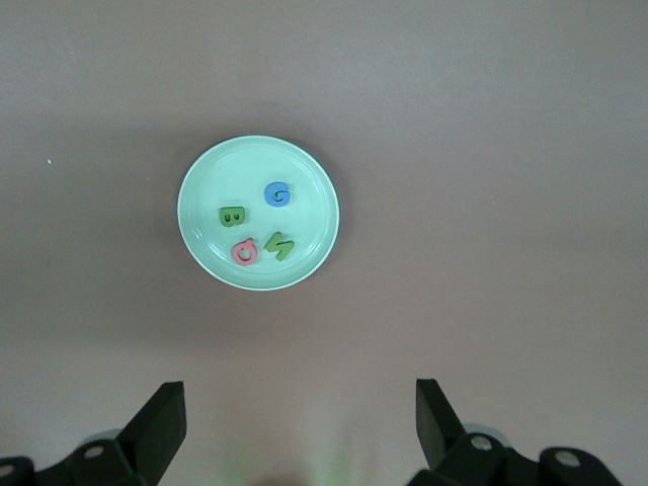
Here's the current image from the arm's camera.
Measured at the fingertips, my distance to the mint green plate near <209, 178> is 14.8 in.
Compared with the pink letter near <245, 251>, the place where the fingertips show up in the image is lower.
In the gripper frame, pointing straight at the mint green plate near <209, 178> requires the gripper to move up.
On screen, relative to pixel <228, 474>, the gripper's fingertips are higher.
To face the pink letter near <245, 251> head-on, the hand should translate 3.6 in to the left and 0.4 in up.
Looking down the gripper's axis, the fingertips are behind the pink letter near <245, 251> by 14.1 in.
